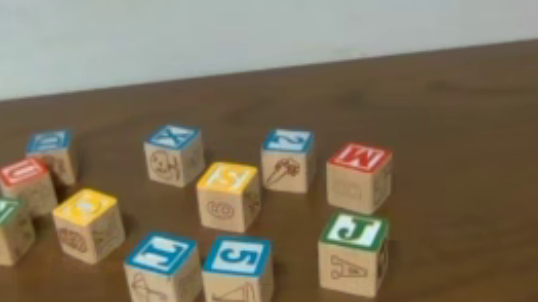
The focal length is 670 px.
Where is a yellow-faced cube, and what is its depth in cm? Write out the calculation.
Position in the image: (89, 222)
Endpoints: (78, 191), (100, 257)
Size in pixels = √((100 − 78)² + (257 − 191)²) = 70 px
True size ≈ 4.2 cm
Distance from the camera = focal length × true size / size in pixels = 670 × 4.2 / 70 = 40.2 cm
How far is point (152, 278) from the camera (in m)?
0.341
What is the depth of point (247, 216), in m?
0.405
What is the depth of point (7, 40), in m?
0.605
